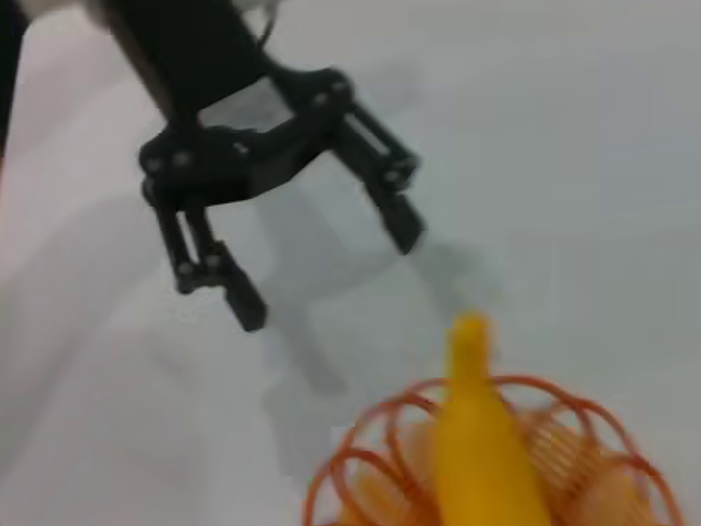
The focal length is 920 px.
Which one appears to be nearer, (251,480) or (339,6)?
(251,480)

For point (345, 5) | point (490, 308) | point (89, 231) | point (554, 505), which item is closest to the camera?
point (554, 505)

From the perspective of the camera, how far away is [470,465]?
12.47 inches

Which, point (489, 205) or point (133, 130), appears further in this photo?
point (133, 130)

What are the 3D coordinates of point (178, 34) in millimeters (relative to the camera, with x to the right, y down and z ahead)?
(-67, -90, 377)

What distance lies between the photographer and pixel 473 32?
58.5cm

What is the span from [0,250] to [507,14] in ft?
1.090

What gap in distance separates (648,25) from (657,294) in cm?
22.2

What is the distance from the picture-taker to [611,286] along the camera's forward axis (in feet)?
1.372

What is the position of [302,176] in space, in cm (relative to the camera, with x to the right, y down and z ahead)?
(-2.6, -4.7, 51.1)

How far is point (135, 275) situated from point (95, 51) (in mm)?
227

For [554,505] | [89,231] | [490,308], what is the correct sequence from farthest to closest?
1. [89,231]
2. [490,308]
3. [554,505]

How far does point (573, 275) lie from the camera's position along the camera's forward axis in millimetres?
427

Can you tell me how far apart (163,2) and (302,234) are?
0.138 metres

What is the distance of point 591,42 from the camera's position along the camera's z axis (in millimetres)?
558

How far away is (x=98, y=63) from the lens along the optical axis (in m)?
0.627

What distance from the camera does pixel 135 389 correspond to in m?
0.422

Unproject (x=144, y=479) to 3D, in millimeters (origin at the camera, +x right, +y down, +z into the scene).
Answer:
(-84, 89, 386)

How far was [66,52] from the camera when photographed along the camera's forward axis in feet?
2.112

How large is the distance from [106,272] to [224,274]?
140 millimetres

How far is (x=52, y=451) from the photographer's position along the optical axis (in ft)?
1.329

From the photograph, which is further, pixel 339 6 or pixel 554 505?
pixel 339 6

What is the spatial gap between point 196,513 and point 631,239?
0.234 meters
